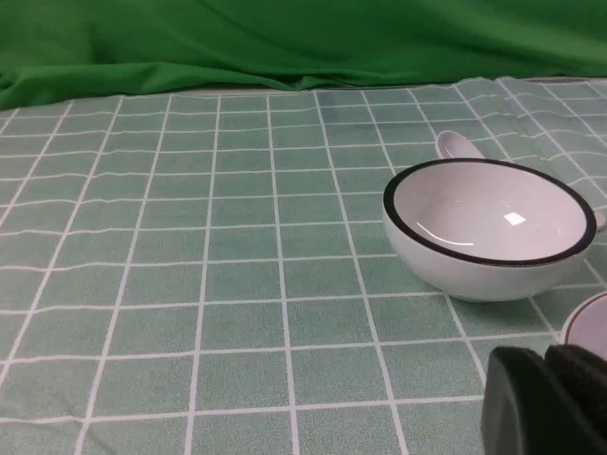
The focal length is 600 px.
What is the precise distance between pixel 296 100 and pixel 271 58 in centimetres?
5.5

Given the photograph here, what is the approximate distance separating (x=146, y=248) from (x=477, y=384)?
22.0cm

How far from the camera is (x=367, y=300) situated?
353 mm

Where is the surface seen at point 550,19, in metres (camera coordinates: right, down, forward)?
(0.249, -0.209, 0.617)

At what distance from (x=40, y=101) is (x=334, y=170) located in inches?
11.94

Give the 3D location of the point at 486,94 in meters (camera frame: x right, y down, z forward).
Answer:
(0.180, -0.130, 0.599)

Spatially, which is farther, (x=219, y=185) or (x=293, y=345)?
(x=219, y=185)

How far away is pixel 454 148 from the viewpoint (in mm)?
469

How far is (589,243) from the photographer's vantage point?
31.1cm

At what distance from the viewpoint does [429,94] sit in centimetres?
60.6

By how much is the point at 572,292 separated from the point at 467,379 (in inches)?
3.98

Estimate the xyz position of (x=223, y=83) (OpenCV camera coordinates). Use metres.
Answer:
(-0.082, -0.147, 0.623)

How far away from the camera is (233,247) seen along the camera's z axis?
1.298 feet

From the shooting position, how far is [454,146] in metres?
0.470

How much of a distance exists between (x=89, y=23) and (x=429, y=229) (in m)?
0.418

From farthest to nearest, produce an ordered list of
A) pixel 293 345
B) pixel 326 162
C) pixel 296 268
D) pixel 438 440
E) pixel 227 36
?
pixel 227 36, pixel 326 162, pixel 296 268, pixel 293 345, pixel 438 440

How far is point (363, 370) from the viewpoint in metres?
0.307

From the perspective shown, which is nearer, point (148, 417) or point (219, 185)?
point (148, 417)

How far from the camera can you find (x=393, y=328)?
1.091 ft

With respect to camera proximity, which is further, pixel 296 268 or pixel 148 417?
pixel 296 268

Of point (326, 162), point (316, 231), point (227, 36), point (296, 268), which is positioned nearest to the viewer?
point (296, 268)

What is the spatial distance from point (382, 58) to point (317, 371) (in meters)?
0.407

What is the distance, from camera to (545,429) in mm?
90
